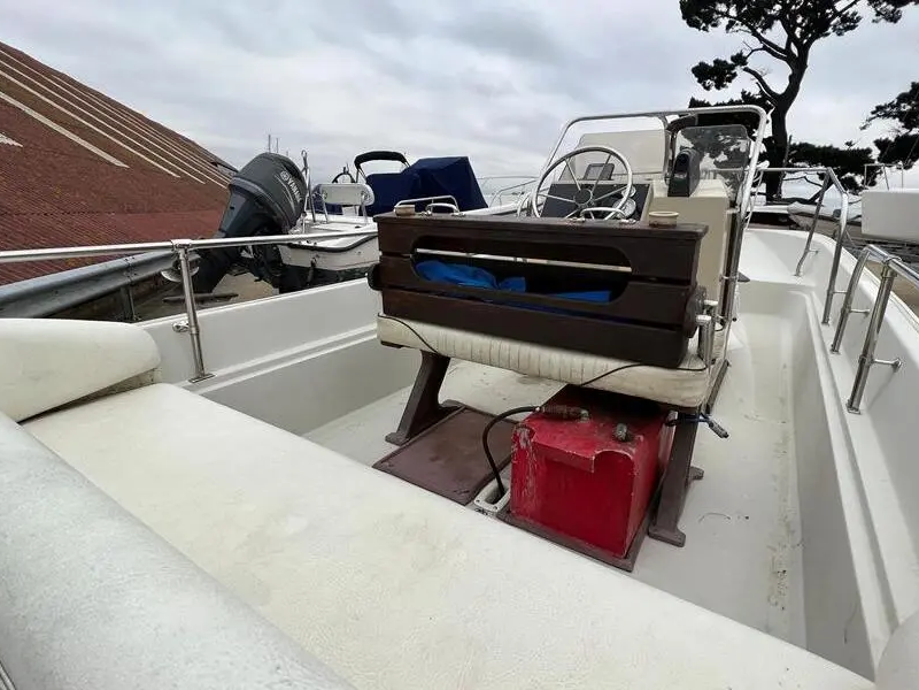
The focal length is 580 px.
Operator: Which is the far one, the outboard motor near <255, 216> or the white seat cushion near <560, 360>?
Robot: The outboard motor is more distant.
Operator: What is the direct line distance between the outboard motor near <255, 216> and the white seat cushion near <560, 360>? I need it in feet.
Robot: Estimated: 6.1 feet.
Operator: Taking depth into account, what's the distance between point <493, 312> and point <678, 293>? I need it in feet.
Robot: Roughly 1.7 feet in a straight line.
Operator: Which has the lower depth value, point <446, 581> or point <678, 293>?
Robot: The nearer one is point <446, 581>.
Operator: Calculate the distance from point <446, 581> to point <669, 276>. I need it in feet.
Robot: Approximately 2.8 feet.
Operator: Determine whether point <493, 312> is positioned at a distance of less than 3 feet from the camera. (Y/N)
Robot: N
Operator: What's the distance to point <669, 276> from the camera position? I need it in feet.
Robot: The depth is 4.5 feet.
